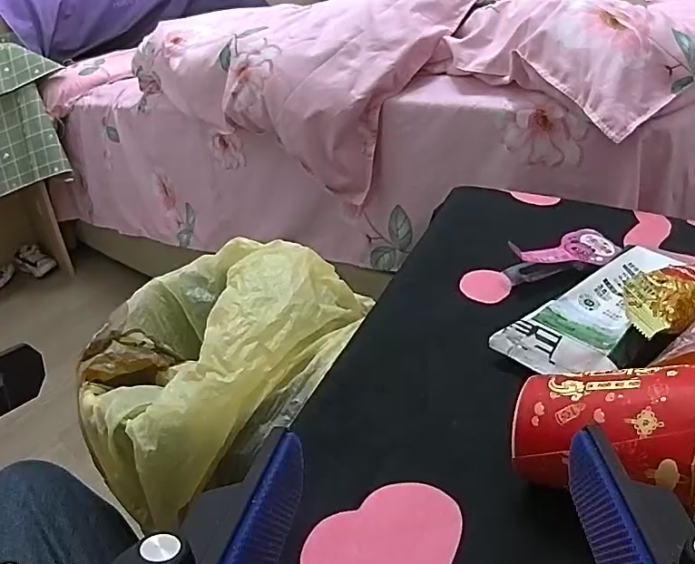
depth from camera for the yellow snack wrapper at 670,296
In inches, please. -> 10.9 inches.
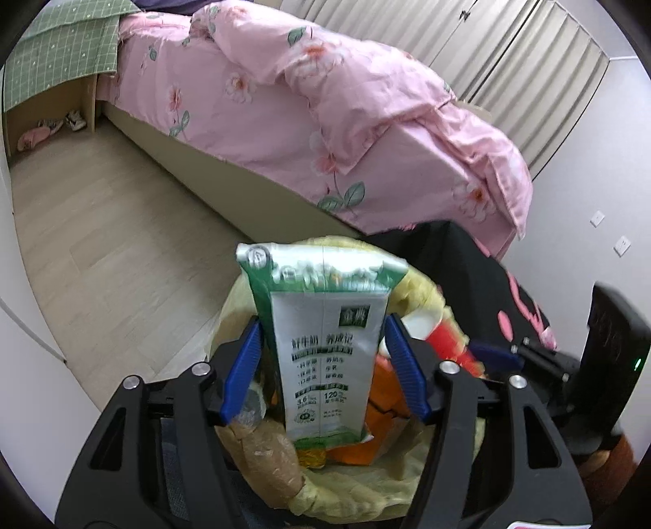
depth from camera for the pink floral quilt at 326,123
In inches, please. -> 15.9 inches.
